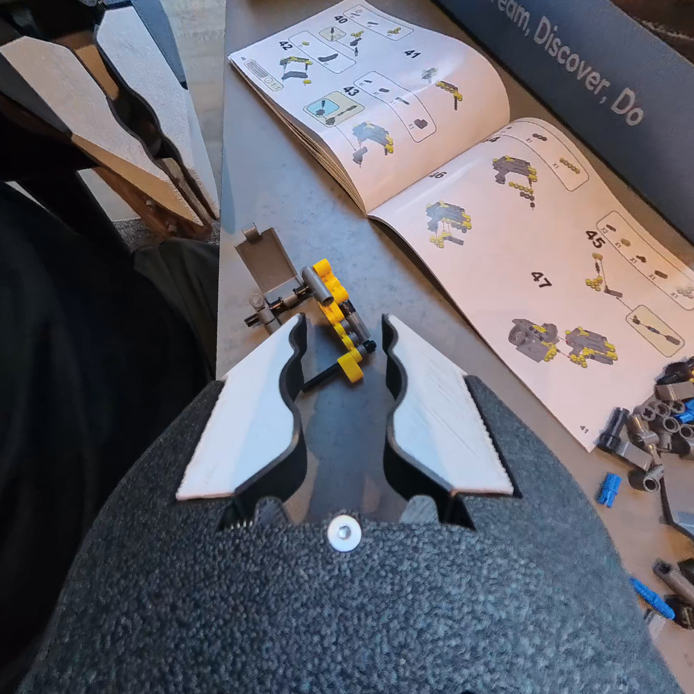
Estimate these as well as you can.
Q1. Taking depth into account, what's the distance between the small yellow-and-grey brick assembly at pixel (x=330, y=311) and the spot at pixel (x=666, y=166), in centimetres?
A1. Measured point to point, the small yellow-and-grey brick assembly at pixel (x=330, y=311) and the spot at pixel (x=666, y=166) are 21.3 centimeters apart.

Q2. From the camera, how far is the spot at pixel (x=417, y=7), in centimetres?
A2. The z-distance from the camera to the spot at pixel (x=417, y=7) is 24.5 centimeters.

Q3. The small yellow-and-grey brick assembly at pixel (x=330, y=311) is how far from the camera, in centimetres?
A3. Seen from the camera, the small yellow-and-grey brick assembly at pixel (x=330, y=311) lies at a depth of 15.5 centimeters.

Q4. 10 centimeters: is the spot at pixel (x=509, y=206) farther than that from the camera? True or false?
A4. true

